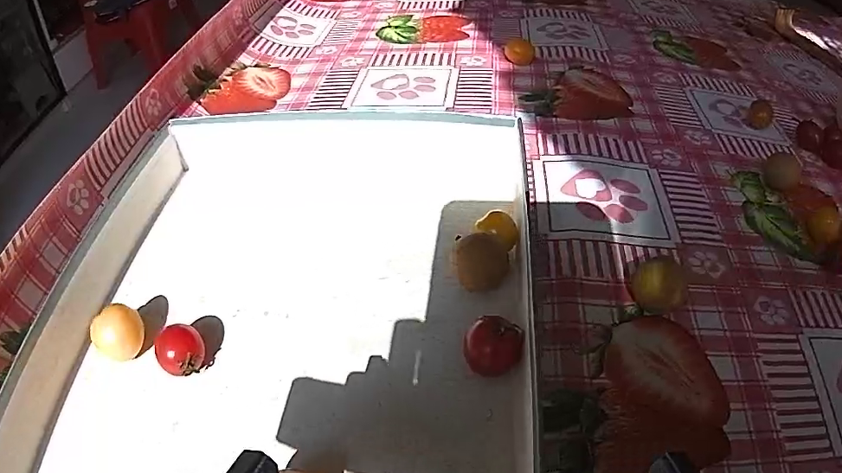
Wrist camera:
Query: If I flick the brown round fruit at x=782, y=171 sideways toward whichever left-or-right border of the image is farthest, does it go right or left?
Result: Left
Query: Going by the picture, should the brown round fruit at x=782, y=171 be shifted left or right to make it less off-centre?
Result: Left
